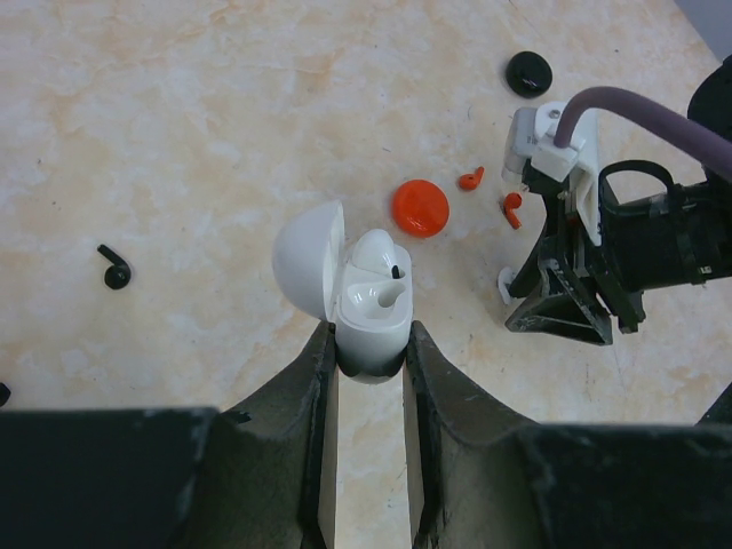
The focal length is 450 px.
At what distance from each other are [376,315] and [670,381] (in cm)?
41.7

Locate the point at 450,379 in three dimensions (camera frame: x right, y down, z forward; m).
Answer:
(0.017, 0.022, 0.095)

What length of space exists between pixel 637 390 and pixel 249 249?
0.359 metres

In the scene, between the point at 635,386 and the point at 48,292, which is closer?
the point at 48,292

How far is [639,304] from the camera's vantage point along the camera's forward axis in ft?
0.930

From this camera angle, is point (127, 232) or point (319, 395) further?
point (127, 232)

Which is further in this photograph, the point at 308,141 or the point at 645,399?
the point at 645,399

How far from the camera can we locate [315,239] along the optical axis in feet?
0.393

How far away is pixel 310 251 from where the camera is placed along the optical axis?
0.117 m

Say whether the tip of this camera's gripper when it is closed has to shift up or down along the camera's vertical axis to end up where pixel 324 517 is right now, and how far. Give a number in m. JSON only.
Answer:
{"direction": "down", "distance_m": 0.033}

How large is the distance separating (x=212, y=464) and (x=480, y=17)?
1.773ft

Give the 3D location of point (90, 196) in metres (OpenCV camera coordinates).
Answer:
(-0.193, -0.054, 0.304)

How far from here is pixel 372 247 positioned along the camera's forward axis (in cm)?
13.0

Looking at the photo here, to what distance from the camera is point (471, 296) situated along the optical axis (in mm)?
374

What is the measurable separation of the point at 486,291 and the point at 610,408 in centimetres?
15.1

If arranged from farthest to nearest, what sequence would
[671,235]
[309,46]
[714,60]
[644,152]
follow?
[714,60]
[644,152]
[309,46]
[671,235]

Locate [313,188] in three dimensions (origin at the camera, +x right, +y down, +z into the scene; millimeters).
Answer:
(-46, -70, 358)

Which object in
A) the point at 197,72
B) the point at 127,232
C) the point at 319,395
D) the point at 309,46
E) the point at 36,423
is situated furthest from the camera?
the point at 309,46

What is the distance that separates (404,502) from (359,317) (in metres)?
0.248

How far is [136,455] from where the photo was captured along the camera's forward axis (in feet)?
0.108

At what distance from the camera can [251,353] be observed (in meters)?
0.308

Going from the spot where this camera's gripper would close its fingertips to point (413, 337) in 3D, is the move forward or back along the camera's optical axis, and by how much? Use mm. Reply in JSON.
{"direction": "back", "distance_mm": 24}

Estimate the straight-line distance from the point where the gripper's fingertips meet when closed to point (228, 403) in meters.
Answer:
0.186

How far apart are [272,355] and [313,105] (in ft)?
0.695

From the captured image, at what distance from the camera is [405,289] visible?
0.125 m

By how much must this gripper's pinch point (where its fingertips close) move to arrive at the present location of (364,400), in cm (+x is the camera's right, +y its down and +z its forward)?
(-0.6, 7.2, 17.4)

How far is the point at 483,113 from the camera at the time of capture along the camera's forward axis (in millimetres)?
436
